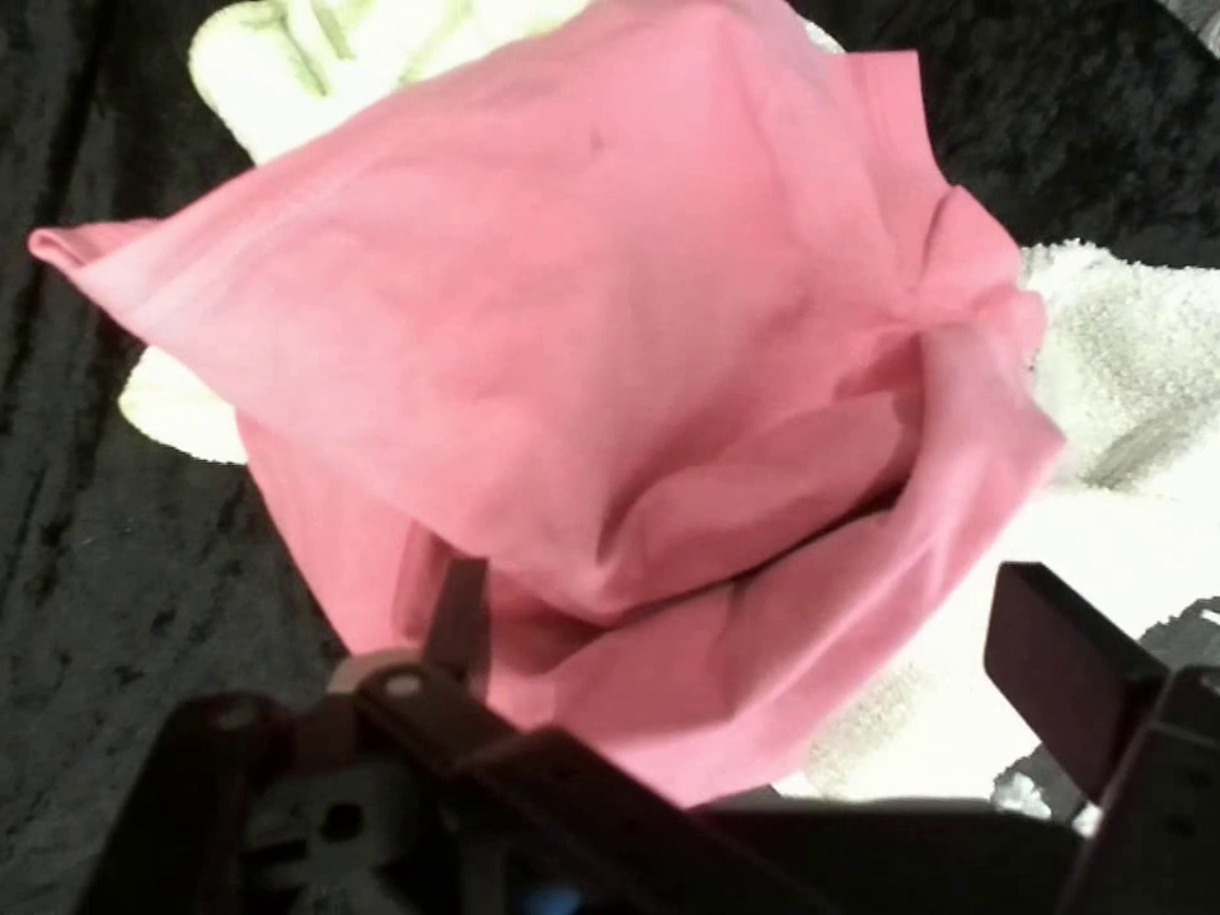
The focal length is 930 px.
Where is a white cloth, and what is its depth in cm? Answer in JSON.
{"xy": [1174, 381], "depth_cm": 26.2}
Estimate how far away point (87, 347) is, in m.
0.277
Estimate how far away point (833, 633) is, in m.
0.179
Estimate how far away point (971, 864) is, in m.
0.088
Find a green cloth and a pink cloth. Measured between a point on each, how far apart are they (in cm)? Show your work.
Green cloth: at (282, 89), depth ≈ 22.1 cm
Pink cloth: at (575, 294), depth ≈ 19.9 cm
Difference across the image ≈ 8.7 cm
Depth difference = 22.1 − 19.9 = 2.2 cm
Straight-line distance = √(difference across the image² + depth difference²) = √(8.7² + 2.2²) = 9.0 cm
